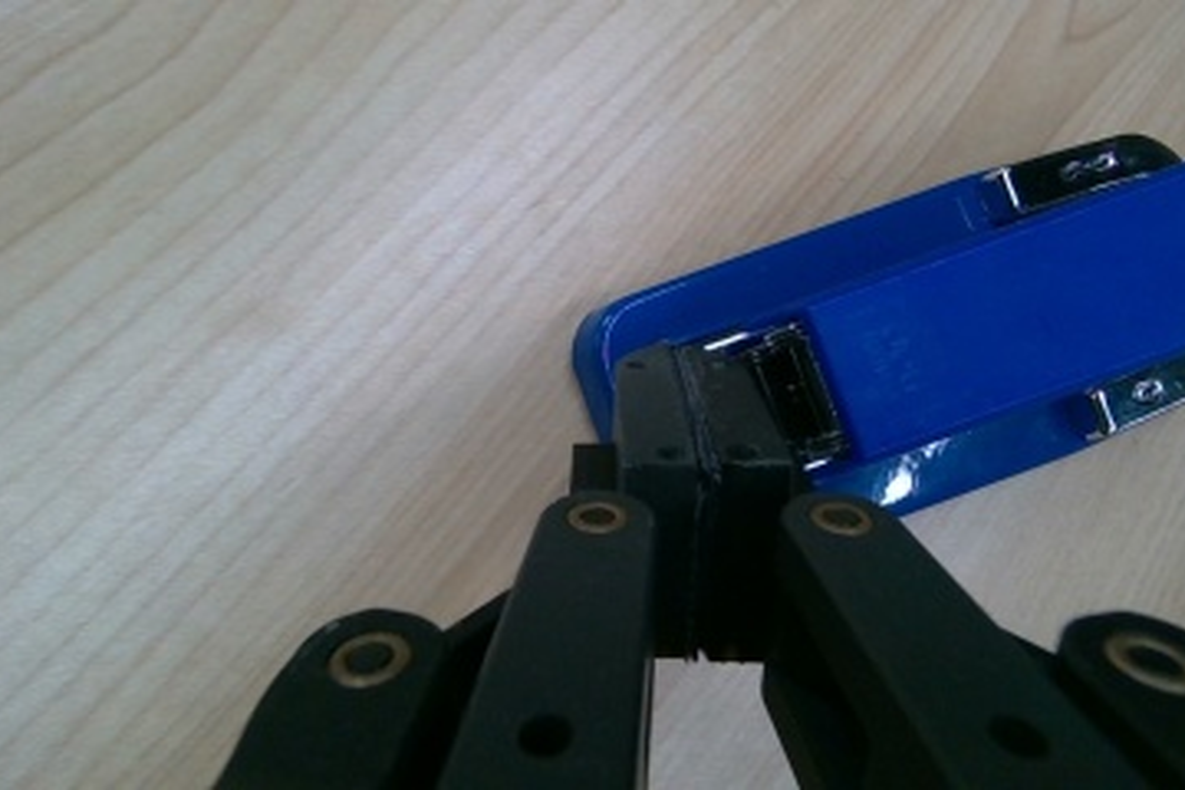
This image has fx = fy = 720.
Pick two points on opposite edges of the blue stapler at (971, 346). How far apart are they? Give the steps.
Physical size: about 5.5 cm
Edge pixels: (918, 196), (1016, 473)
Apparent size = sqrt((1016 - 918)^2 + (473 - 196)^2) = 294 px
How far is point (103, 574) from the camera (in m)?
0.101
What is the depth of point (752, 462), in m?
0.078
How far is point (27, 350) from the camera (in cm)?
10.3
